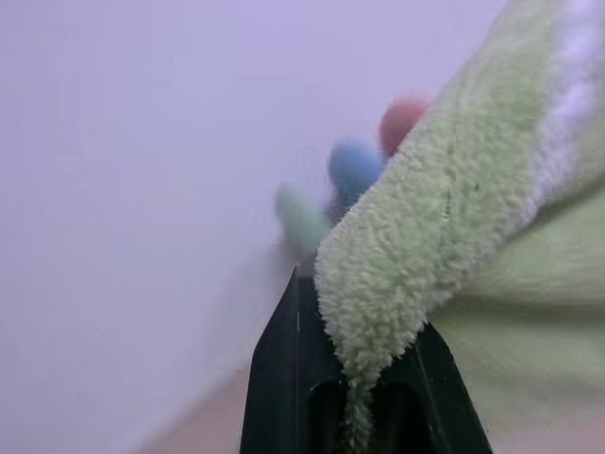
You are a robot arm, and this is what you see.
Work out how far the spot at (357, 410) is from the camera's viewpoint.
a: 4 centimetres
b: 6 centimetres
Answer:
b: 6 centimetres
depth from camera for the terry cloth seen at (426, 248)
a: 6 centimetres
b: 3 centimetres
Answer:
a: 6 centimetres
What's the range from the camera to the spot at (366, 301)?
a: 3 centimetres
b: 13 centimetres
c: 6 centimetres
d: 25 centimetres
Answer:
c: 6 centimetres
